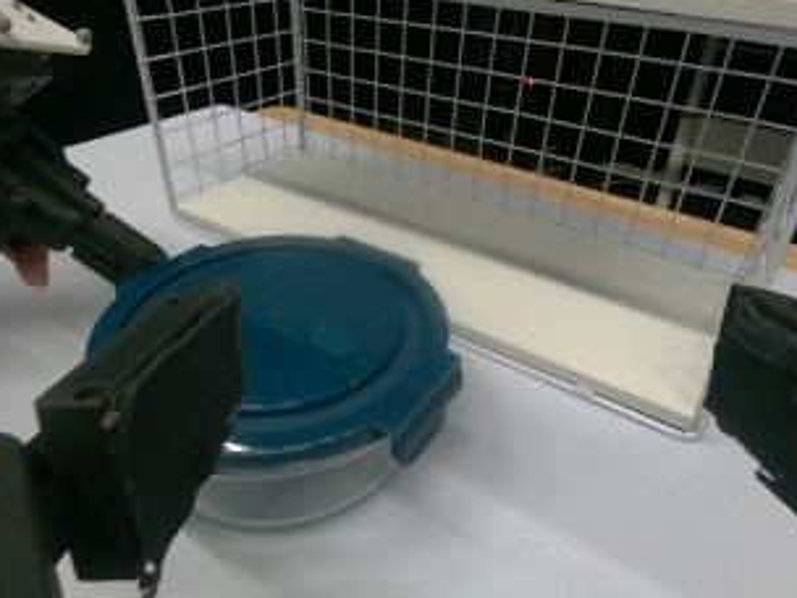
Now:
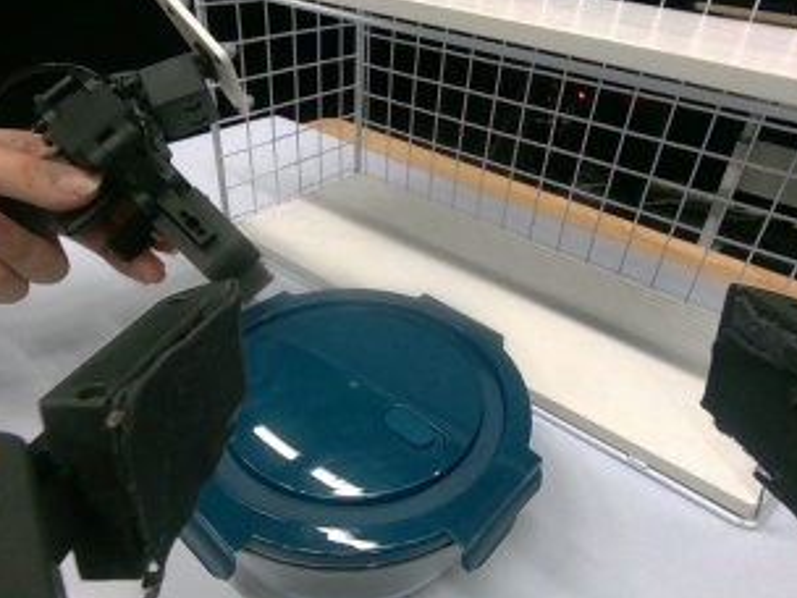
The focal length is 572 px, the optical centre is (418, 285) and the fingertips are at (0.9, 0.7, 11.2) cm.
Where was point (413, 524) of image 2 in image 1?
[341, 422]
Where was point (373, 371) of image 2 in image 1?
[294, 301]
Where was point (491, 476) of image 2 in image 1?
[413, 376]
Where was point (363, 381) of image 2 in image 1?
[285, 310]
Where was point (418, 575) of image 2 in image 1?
[354, 478]
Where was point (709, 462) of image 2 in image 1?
[651, 384]
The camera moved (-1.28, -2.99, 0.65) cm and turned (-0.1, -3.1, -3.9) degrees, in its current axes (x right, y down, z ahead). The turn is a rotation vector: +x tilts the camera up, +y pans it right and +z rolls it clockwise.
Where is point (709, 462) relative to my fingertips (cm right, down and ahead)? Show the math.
Same point in image 1: (651, 384)
Lens distortion: small
With the camera's turn undone = (651, 384) rotated by (0.1, 3.1, 3.9) degrees = (680, 402)
Disparity in y = 402 − 462 = -60 px
Pixels from centre = 402 − 285 = 117 px
Depth = (focal length × move down − pixels from centre × move ahead) / disparity = (572 × (-2.99) − 117 × 0.65) / (-60) = (-1710.28 − 76.05) / (-60) = -1786.33 / (-60) = 29.8 cm
Right of the camera ≈ 15.3 cm
Down from the camera ≈ 9.3 cm
From the fingertips = (right, down, depth) − fingertips = (15.3, 9.3, 29.8) − (0.9, 0.7, 11.2) = (14.4, 8.6, 18.6) cm
Would closing now pinch that exact spot? no
